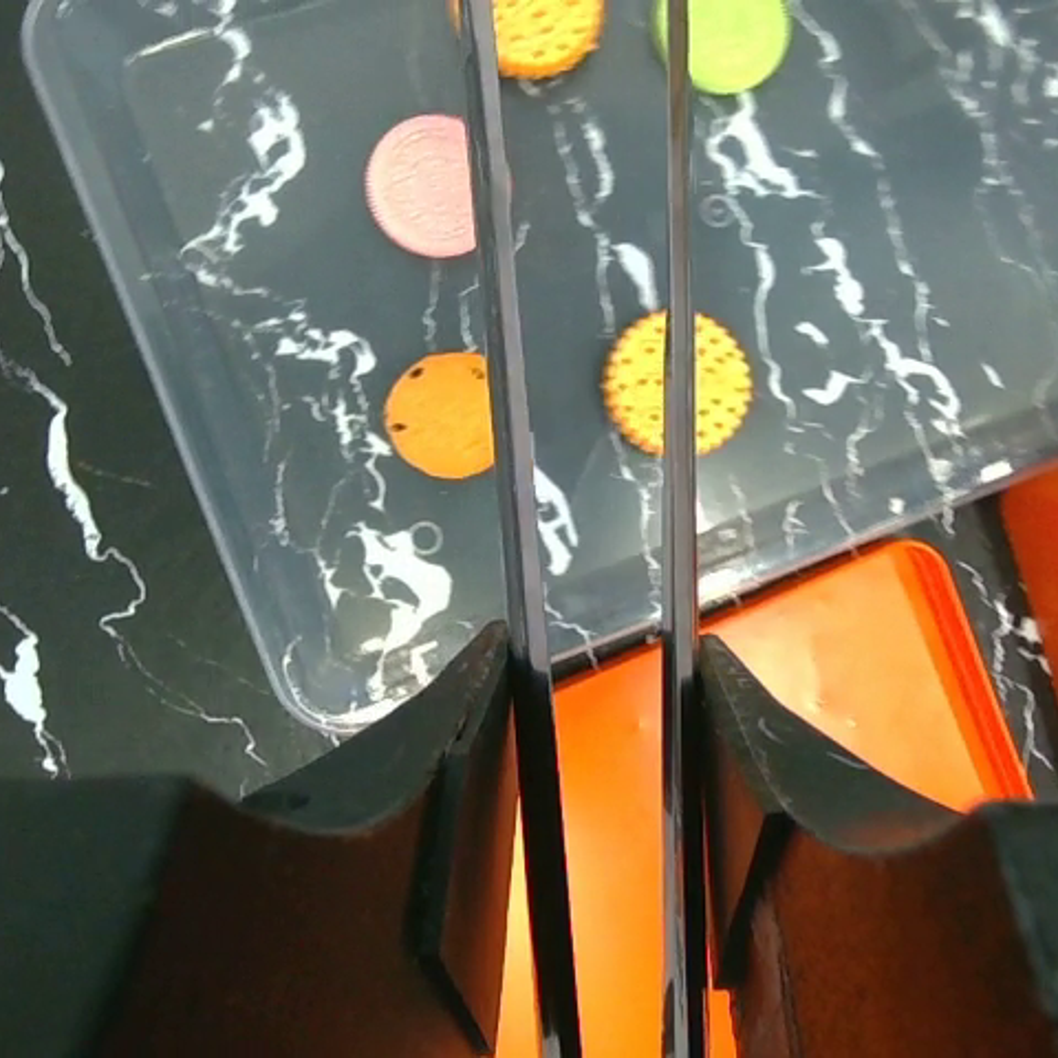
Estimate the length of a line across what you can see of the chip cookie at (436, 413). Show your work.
Physical size ~ 3.9 cm
Edge pixels: (433, 356), (441, 477)
Apparent size = sqrt((441 - 433)**2 + (477 - 356)**2) = 121 px
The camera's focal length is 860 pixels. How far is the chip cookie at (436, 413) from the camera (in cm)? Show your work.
Depth = focal length * physical size / apparent size = 860 * 3.9 / 121 = 27.7 cm
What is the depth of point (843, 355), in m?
0.303
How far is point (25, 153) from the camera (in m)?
0.269
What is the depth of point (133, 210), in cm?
26.7
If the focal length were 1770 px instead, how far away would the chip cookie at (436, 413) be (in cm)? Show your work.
Depth = focal length * physical size / apparent size = 1770 * 3.9 / 121 = 57.0 cm
